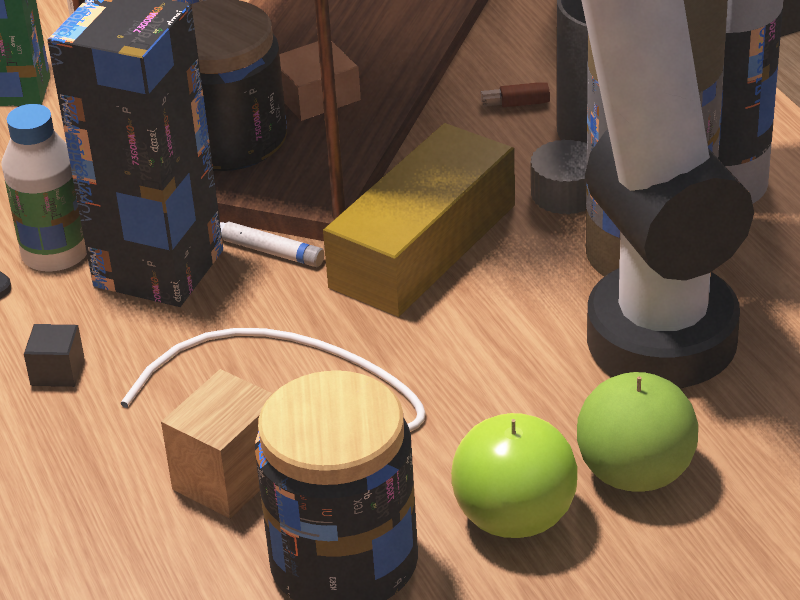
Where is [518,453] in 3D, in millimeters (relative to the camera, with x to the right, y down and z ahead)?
(69, 89, 1197)

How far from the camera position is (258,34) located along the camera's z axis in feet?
4.805

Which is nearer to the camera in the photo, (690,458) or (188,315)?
(690,458)

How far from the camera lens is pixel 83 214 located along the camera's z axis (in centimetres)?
139.8

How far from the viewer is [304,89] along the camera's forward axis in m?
1.538

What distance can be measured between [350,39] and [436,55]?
7.4 cm

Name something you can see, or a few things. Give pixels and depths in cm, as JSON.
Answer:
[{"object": "bottle", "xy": [42, 191], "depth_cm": 141.3}]

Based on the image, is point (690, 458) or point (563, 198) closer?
point (690, 458)

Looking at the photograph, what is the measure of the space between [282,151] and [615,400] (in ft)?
1.323

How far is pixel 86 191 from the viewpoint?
1.383m

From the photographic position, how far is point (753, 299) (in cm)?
139.6

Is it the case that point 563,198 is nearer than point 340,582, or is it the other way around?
point 340,582

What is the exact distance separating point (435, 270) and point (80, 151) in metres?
0.254

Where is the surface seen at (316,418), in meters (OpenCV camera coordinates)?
(-0.047, 0.066, 1.152)

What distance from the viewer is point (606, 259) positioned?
1411 millimetres

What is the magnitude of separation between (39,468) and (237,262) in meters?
0.231

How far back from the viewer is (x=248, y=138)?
149.0cm

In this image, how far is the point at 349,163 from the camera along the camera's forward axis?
1510mm
